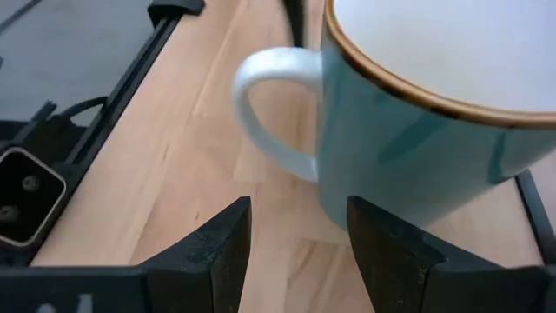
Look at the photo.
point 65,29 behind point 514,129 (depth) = 151.3 cm
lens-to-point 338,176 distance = 12.7 cm
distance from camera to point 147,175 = 19.2 cm
